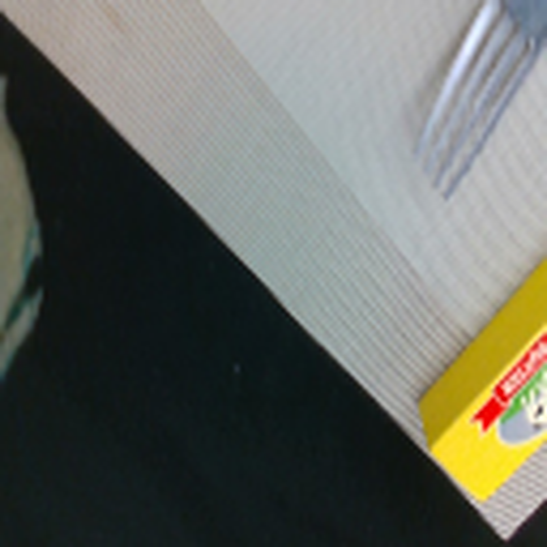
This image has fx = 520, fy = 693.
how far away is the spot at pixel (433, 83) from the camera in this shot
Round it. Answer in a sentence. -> The estimated depth of the spot at pixel (433, 83) from the camera is 18cm.
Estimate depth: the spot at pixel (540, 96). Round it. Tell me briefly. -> The depth at the spot at pixel (540, 96) is 18cm.
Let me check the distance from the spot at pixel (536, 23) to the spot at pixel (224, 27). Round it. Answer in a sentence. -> The real-world distance between the spot at pixel (536, 23) and the spot at pixel (224, 27) is approximately 10cm.
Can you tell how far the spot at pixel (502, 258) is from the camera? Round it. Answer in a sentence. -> The spot at pixel (502, 258) lies at roughly 20cm from the camera.
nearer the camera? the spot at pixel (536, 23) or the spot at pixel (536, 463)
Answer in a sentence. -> Of the two, the spot at pixel (536, 23) and the spot at pixel (536, 463), the one nearest the camera is the spot at pixel (536, 23).
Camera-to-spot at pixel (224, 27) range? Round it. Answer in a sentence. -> In camera coordinates, the spot at pixel (224, 27) has a depth of 17cm.
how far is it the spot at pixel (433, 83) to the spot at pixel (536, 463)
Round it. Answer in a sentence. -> The distance from the spot at pixel (433, 83) to the spot at pixel (536, 463) is 14cm.
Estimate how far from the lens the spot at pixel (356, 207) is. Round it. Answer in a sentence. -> In this image, the depth of the spot at pixel (356, 207) is roughly 19cm.
